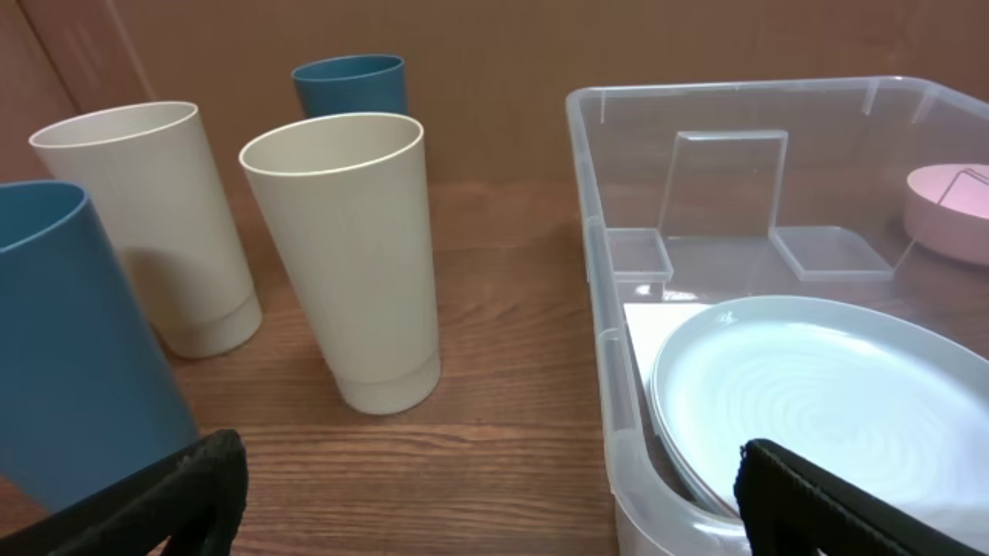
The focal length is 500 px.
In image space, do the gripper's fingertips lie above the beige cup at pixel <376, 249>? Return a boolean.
False.

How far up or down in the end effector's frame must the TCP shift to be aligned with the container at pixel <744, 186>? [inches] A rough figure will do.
The up/down move of the end effector in its own frame that lines it up with the container at pixel <744, 186> is 2 in down.

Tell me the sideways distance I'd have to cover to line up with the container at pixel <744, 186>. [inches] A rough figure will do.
The horizontal offset in the image from the tool tip to the container at pixel <744, 186> is 8 in to the right.

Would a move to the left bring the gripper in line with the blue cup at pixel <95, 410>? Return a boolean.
true

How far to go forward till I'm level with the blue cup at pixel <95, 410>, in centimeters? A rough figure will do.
Looking down the gripper's axis, the fingertips are behind the blue cup at pixel <95, 410> by 10 cm.

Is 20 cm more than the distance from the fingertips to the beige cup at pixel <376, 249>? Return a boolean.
true

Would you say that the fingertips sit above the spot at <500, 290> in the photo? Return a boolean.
False.

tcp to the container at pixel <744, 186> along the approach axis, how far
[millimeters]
The fingertips would come level with the container at pixel <744, 186> after a forward move of 355 mm.

